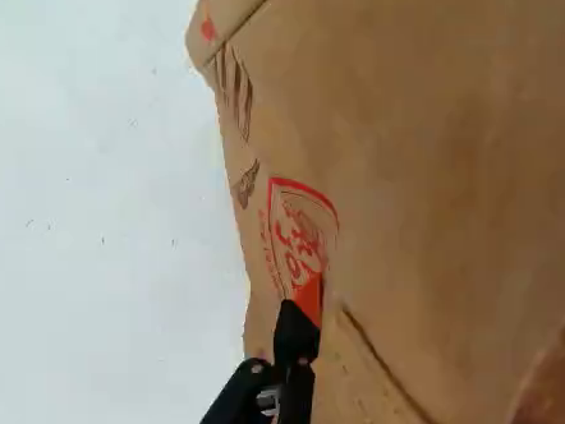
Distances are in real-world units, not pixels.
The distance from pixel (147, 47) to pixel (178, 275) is 0.301 meters.
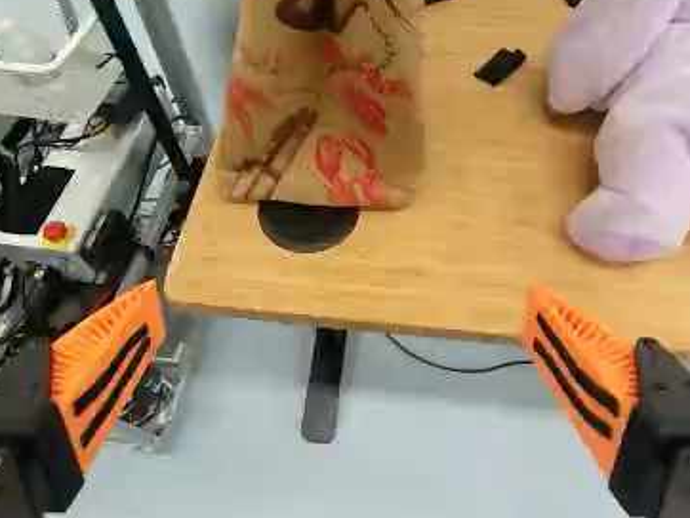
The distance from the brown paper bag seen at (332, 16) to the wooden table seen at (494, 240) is 0.231 meters.
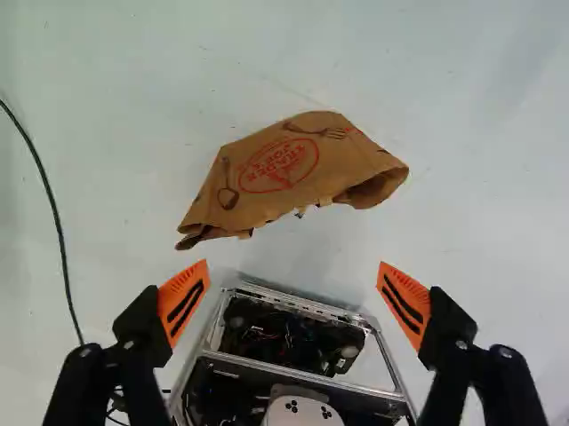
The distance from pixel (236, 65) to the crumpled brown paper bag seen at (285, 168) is 0.317 meters.
